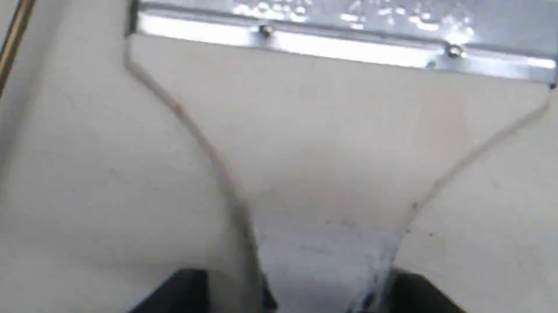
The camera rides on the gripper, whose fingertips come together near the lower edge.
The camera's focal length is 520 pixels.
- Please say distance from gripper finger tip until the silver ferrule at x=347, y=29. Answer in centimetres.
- ~6.5cm.
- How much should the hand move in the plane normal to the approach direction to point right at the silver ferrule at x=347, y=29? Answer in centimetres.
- 1.1cm right, then 6.1cm up.
